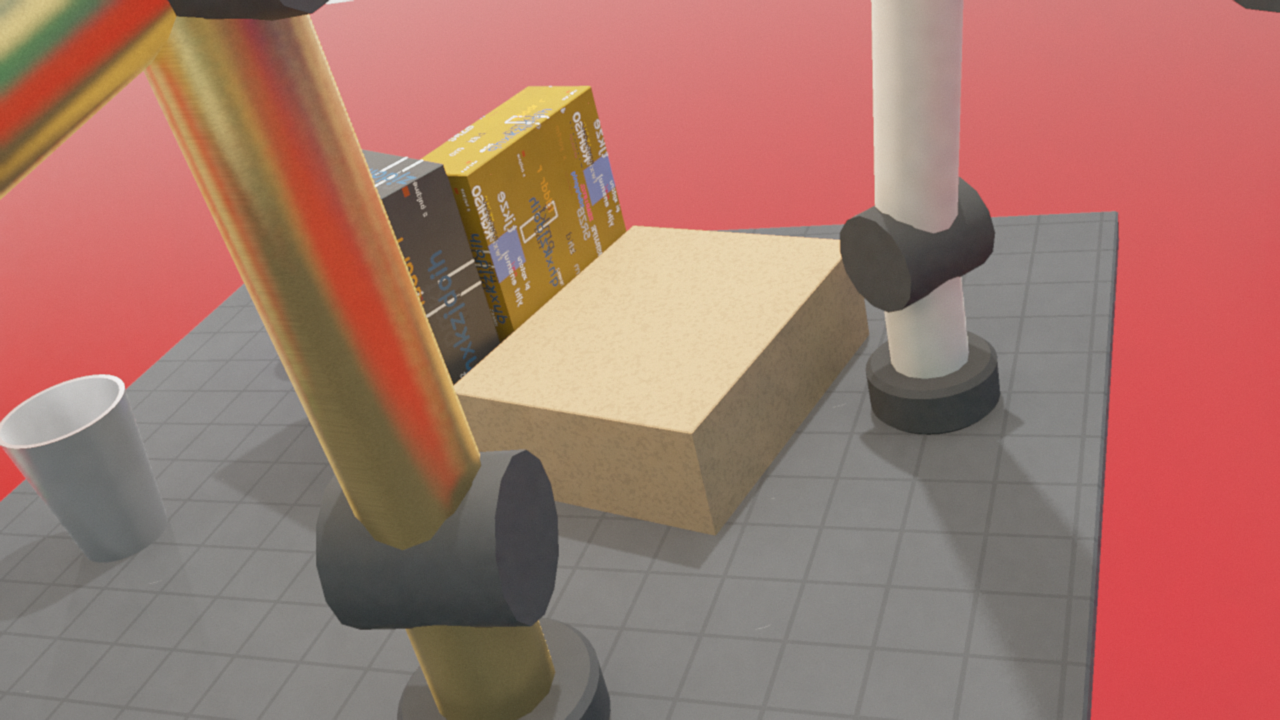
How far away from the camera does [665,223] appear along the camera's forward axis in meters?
3.191

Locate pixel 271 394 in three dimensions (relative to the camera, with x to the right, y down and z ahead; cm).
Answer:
(-31.1, 2.9, 109.2)

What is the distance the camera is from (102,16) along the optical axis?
430 mm

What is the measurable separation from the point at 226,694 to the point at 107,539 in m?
0.202

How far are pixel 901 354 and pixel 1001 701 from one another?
0.262 metres

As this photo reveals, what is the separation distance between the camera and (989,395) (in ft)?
2.753

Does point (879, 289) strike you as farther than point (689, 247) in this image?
No

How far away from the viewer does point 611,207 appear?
100.5 centimetres

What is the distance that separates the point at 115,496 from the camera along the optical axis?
900 mm

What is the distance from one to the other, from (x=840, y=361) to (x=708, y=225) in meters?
2.224

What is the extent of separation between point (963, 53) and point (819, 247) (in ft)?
9.971

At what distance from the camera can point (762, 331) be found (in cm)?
84.6

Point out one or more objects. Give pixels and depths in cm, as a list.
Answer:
- cup (88, 465): 87.9 cm

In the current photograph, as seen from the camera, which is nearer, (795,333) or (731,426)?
(731,426)

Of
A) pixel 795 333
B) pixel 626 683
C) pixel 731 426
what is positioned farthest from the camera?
pixel 795 333

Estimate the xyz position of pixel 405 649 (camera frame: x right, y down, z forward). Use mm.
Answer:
(-141, 174, 776)

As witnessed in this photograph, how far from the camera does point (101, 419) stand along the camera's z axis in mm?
875

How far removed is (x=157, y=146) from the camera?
185.25 inches
